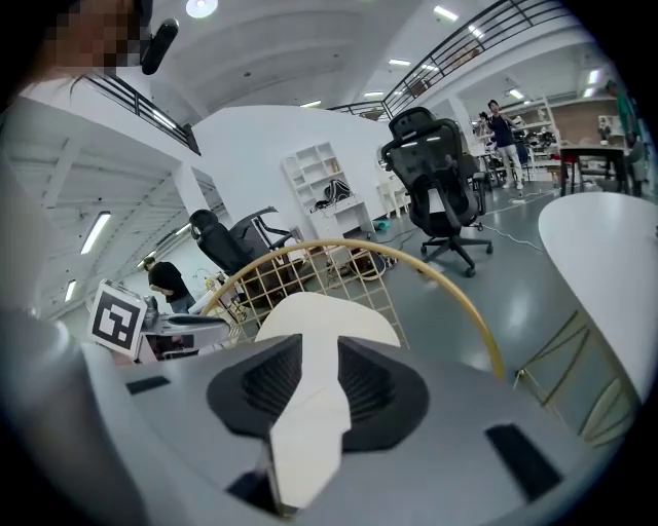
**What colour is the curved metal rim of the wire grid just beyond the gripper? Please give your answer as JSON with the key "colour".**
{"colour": "gold"}

**Give the depth of the point @ x=323, y=317 relative to the camera. Measure in m.**
The depth is 0.27 metres.

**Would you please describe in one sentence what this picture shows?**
A wide-angle view from a gripper shows a large indoor workspace with black office chairs, tables, white shelves, a chair with a curved gold-coloured wire back, and a few people in the background.

**So which is further, the surface at x=356, y=236 or the surface at x=348, y=277?**
My answer is the surface at x=356, y=236.

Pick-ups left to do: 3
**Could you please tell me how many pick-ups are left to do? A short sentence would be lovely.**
There are 3 pick-ups left to do.

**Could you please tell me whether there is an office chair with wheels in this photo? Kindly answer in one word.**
Yes

**Distance from the surface at x=273, y=226 to the point @ x=323, y=317? Measure in m.**
Straight line: 1.63 metres.

